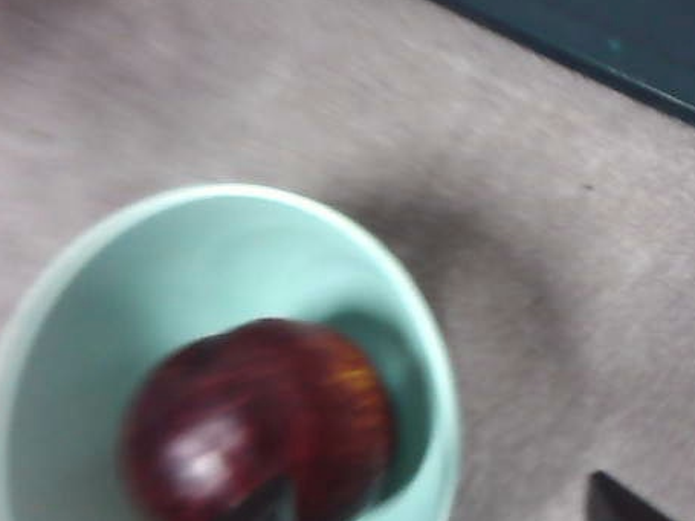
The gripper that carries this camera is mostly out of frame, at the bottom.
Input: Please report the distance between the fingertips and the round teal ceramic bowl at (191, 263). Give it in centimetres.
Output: I'd put it at 10.8 cm.
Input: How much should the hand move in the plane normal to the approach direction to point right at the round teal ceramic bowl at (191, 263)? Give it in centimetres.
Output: Go 6.8 cm to the left and 2.1 cm up.
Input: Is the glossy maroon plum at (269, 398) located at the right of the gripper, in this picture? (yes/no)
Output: No
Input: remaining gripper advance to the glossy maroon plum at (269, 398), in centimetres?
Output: Roughly 3.3 cm.
